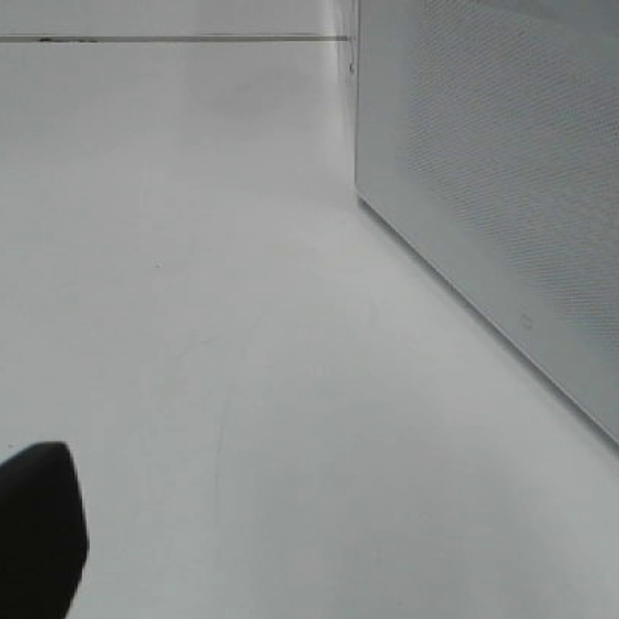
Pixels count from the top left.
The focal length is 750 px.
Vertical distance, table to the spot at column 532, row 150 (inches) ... 6
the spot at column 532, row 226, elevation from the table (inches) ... 4
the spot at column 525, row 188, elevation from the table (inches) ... 5
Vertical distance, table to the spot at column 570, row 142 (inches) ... 6
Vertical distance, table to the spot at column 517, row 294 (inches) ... 2
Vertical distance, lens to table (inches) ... 14
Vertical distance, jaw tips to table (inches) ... 10
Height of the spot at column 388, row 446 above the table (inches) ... 0
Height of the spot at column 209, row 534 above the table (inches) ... 0
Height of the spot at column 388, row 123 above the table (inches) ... 4
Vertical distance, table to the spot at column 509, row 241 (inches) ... 3
